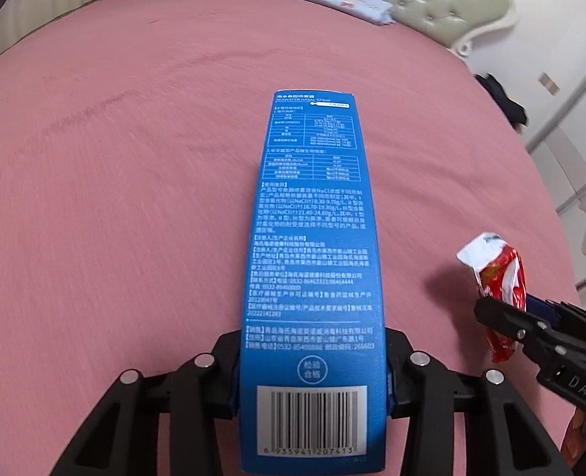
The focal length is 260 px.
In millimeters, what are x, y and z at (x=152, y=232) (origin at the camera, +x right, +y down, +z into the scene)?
(-77, -3, 129)

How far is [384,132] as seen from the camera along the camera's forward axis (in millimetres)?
242

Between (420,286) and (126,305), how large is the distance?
6.78 inches

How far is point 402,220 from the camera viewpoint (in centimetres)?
18.2

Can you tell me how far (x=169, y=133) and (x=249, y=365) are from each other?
17.4 cm

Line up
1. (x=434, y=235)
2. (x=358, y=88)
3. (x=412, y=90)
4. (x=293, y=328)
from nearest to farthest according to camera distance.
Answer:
(x=293, y=328), (x=434, y=235), (x=358, y=88), (x=412, y=90)

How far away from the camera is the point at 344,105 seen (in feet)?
0.398

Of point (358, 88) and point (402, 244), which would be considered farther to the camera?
point (358, 88)

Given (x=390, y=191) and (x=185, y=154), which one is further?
(x=390, y=191)

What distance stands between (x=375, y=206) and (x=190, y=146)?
14.0cm

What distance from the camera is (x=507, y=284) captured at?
123mm

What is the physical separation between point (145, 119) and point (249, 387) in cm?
20.7

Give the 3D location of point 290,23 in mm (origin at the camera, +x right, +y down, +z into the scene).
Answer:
(-17, -458, 421)

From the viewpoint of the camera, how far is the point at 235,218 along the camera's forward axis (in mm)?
147

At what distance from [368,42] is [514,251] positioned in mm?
594

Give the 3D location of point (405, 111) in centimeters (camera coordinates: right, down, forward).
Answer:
(14.2, -16.6, 28.9)

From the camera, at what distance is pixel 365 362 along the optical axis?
0.224 feet

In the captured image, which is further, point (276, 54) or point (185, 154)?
point (276, 54)

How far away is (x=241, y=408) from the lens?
6.3 cm

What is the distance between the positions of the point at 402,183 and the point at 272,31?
379 millimetres

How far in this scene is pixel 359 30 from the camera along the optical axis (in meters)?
0.568

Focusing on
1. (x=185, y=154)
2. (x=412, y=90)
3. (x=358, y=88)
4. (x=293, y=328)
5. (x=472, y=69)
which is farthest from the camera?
(x=472, y=69)

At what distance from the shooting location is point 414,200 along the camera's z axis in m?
0.197
